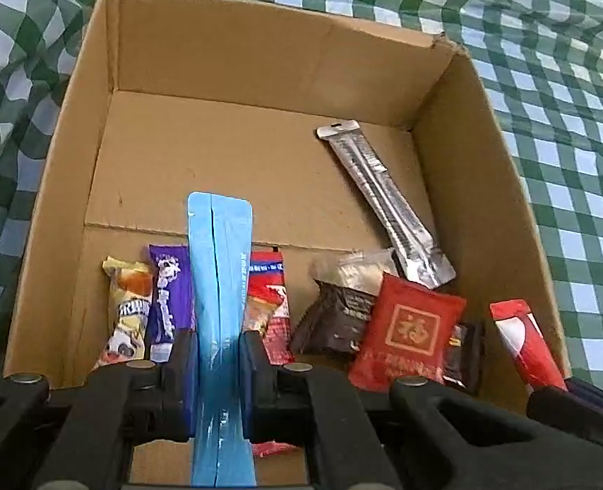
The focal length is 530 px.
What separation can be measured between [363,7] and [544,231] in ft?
1.099

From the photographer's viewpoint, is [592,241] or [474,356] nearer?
[474,356]

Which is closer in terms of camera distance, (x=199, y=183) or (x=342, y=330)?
(x=342, y=330)

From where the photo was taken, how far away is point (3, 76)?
1.010 ft

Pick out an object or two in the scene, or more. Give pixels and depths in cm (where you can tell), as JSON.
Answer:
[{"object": "red square packet", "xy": [409, 332], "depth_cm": 29.6}, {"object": "open cardboard box", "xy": [66, 194]}, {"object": "silver stick pack", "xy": [384, 202], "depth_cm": 39.9}, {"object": "light blue stick pack", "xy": [219, 278], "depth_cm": 16.0}, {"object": "red stick pack", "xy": [522, 343], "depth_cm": 19.7}, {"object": "purple bar", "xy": [164, 294], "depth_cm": 31.0}]

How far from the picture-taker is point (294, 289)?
0.362 metres

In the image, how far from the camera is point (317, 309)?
319 millimetres

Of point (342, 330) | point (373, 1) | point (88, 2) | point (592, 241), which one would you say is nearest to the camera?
point (342, 330)

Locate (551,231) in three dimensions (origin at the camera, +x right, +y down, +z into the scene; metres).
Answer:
(0.254, -0.011, 0.490)

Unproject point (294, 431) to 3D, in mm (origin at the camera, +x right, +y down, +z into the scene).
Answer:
(-1, 37, 99)

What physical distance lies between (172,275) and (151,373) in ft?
0.725

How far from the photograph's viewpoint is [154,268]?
329mm

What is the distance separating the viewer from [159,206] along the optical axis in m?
0.362

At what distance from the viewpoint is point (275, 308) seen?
0.332m

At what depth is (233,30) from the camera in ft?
1.196

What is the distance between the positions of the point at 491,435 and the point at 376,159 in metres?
0.356

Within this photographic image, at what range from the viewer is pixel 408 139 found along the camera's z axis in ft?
1.512
